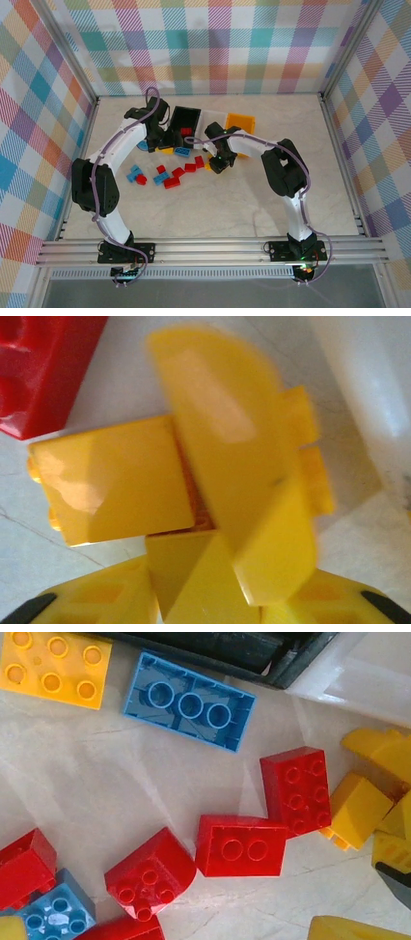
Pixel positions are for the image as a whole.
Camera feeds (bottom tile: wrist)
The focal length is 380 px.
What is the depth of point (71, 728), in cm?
20.1
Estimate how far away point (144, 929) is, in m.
0.213
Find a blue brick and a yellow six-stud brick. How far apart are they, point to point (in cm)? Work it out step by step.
Blue brick: at (189, 701), depth ≈ 19.5 cm
Yellow six-stud brick: at (55, 662), depth ≈ 17.4 cm
Gap in the image plane ≈ 6.4 cm
Depth gap = 19.5 − 17.4 = 2.1 cm
Total distance = √(gap in the image plane² + depth gap²) = √(6.4² + 2.1²) = 6.7 cm
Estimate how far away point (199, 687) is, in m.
0.196
